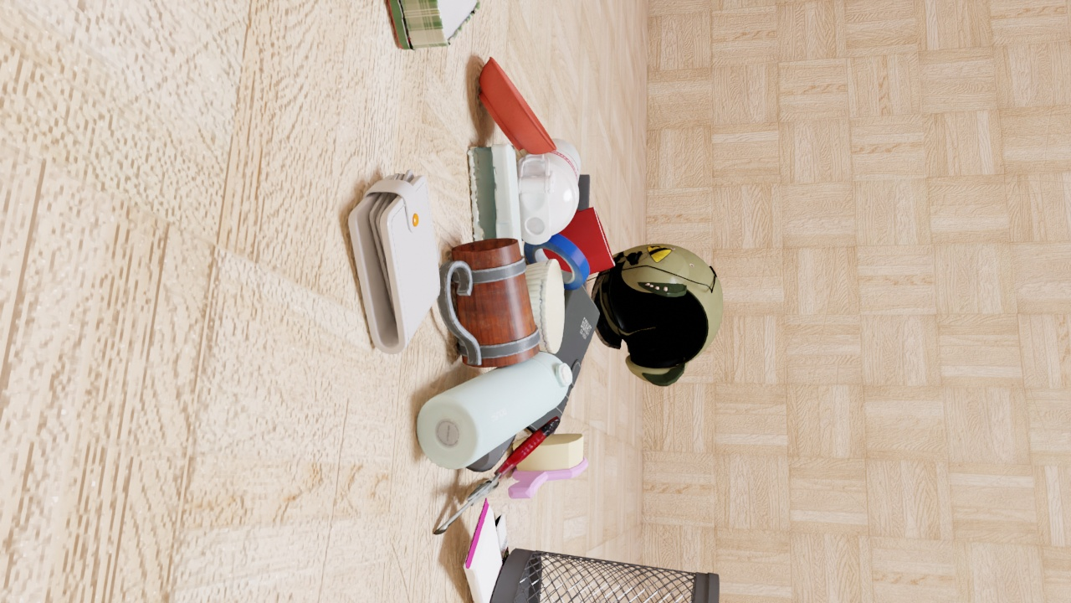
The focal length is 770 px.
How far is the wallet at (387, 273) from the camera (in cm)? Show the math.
Edges: (376, 181), (405, 348)
True size across the line of sight ≈ 13.0 cm
Apparent size = sqrt((405 - 376)^2 + (348 - 181)^2) = 169 px
Distance = focal length * true size / apparent size = 770 * 13.0 / 169 = 59.2 cm
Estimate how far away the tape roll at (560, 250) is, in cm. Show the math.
Edges: (524, 243), (584, 283)
True size across the line of sight ≈ 9.2 cm
Apparent size = sqrt((584 - 524)^2 + (283 - 243)^2) = 72 px
Distance = focal length * true size / apparent size = 770 * 9.2 / 72 = 98.4 cm
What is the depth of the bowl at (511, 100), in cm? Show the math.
Edges: (486, 62), (550, 152)
True size across the line of sight ≈ 12.1 cm
Apparent size = sqrt((550 - 486)^2 + (152 - 62)^2) = 110 px
Distance = focal length * true size / apparent size = 770 * 12.1 / 110 = 84.7 cm
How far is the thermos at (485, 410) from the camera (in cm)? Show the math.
Edges: (422, 450), (561, 360)
True size across the line of sight ≈ 15.8 cm
Apparent size = sqrt((561 - 422)^2 + (450 - 360)^2) = 166 px
Distance = focal length * true size / apparent size = 770 * 15.8 / 166 = 73.3 cm
